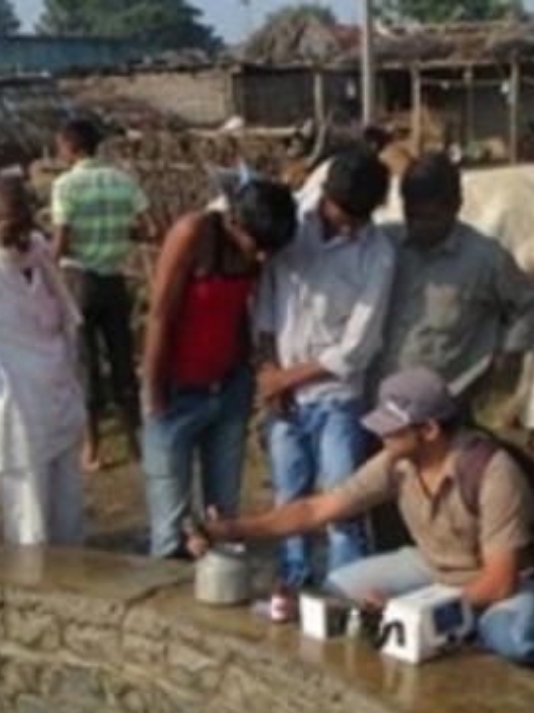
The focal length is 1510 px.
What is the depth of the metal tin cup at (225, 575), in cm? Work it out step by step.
Endpoints: (222, 544), (222, 606)
Real size ≈ 18.5 cm
Size in the image = 606 - 544 = 62 px
Distance from the camera = focal length * real size / size in the image = 1510 * 18.5 / 62 = 450.6 cm
